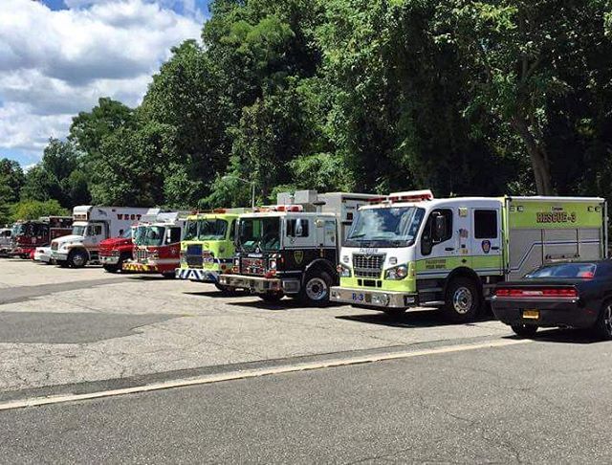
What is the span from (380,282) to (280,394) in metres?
6.70

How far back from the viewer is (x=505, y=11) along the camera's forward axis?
2077 cm

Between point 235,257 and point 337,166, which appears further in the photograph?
point 337,166

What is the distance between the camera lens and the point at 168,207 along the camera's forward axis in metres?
51.7

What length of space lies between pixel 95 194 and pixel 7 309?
48.5m

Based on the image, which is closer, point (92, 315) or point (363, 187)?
point (92, 315)

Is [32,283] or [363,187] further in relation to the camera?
[363,187]

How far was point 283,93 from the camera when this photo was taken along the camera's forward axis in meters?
43.5

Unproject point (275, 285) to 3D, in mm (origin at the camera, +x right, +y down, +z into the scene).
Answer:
(-761, 1341, 16688)

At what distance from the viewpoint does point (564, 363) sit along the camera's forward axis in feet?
30.0

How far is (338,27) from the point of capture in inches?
1091

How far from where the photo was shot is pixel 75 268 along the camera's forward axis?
114 ft

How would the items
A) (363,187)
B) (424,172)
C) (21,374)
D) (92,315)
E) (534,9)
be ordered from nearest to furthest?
(21,374), (92,315), (534,9), (424,172), (363,187)

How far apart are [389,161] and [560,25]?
35.7 ft

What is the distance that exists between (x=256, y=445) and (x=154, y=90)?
55.8 metres

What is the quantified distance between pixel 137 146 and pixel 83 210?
943 inches

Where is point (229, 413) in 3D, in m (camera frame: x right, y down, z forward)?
(-0.78, 1.83, 6.66)

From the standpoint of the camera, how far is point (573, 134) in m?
27.0

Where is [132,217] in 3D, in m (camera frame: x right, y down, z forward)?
(-9.38, -0.80, 35.72)

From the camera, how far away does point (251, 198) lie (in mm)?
43500

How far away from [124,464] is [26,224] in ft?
133

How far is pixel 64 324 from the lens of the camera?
43.6ft

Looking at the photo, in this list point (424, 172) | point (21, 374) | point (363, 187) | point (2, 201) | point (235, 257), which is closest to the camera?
point (21, 374)
